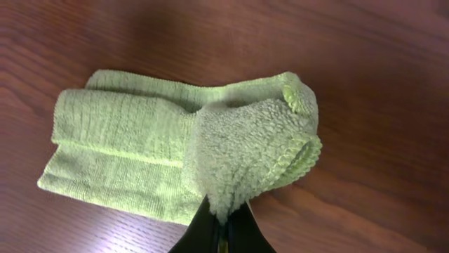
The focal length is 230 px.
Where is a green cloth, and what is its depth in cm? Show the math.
Pixel: (164, 141)
Endpoints: (178, 223), (180, 83)
Size in the image = sqrt((180 - 178)^2 + (223 - 83)^2) = 140 px
Real size ≈ 13.4 cm
Depth = focal length * real size / size in the image = 230 * 13.4 / 140 = 22.0 cm
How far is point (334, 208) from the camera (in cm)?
20.7
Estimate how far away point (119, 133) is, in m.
0.204
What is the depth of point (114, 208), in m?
0.214
